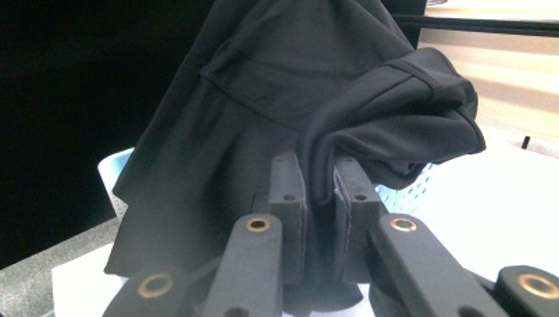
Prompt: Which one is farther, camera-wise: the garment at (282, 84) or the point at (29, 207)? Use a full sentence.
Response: In this photo, of the garment at (282, 84) and the point at (29, 207), the more distant one is the point at (29, 207).

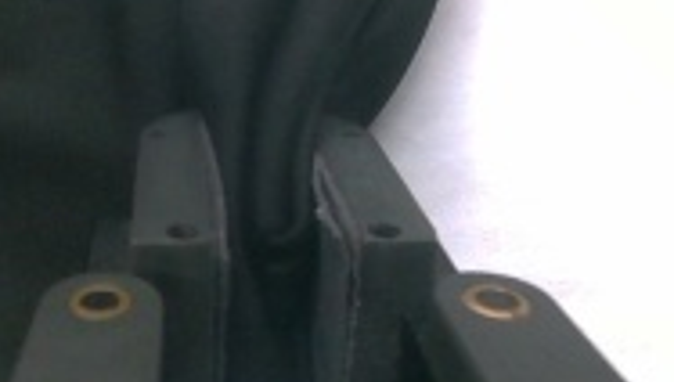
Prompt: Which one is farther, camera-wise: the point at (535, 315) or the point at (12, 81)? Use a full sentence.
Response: In this photo, of the point at (535, 315) and the point at (12, 81), the more distant one is the point at (12, 81).

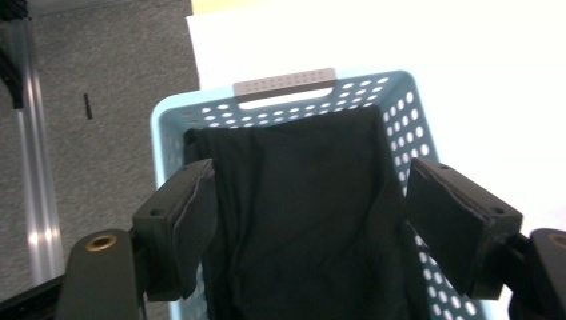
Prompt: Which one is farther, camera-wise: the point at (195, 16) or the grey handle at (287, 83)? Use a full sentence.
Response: In this photo, of the point at (195, 16) and the grey handle at (287, 83), the more distant one is the point at (195, 16).

